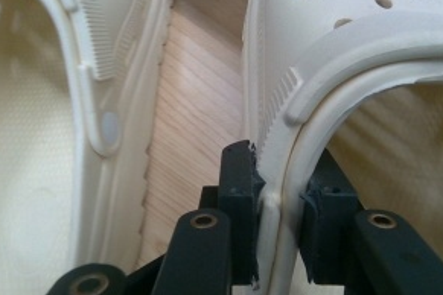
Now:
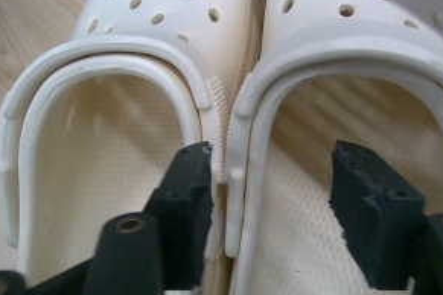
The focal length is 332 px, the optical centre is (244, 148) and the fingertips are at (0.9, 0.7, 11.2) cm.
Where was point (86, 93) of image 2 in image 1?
[1, 37]
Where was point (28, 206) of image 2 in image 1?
out of view
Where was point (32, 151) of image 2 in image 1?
out of view
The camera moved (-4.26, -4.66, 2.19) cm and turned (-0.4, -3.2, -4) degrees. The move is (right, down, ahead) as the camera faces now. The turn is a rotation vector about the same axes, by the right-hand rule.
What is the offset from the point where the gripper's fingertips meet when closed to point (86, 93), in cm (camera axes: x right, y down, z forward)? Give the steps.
Same point in image 1: (1, 37)
Lens distortion: small
Without the rotation = (1, 37) rotated by (0.4, 3.2, 4) degrees = (36, 23)
Shift in y = 23 - 93 = -70 px
Pixels from centre = 23 - 148 = -125 px
Depth = (focal length * move down - pixels from centre * move ahead) / shift = (332 * (-4.66) - (-125) * 2.19) / (-70) = (-1547.12 - (-273.75)) / (-70) = -1273.37 / (-70) = 18.2 cm
Right of the camera = (x - centre x) * depth / focal length = (86 - 244) * 18.2 / 332 = -8.7 cm
Down from the camera = (y - centre y) * depth / focal length = (93 - 148) * 18.2 / 332 = -3.0 cm
Offset = (right, down, depth) - fingertips = (-8.7, -3.0, 18.2) - (0.9, 0.7, 11.2) = (-9.6, -3.7, 7.0) cm
If I closed now, would that point be between the fingertips? no
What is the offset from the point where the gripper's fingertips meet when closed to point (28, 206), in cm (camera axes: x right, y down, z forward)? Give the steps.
Same point in image 1: out of view, so can't triangulate
Depth by eye: about 13.0 cm
Right of the camera = (x - centre x) * depth / focal length = (28 - 244) * 13.0 / 332 = -8.5 cm
Down from the camera = (y - centre y) * depth / focal length = (206 - 148) * 13.0 / 332 = 2.3 cm
Offset = (right, down, depth) - fingertips = (-8.5, 2.3, 13.0) - (0.9, 0.7, 11.2) = (-9.4, 1.6, 1.8) cm
If I closed now, would that point be between the fingertips? no
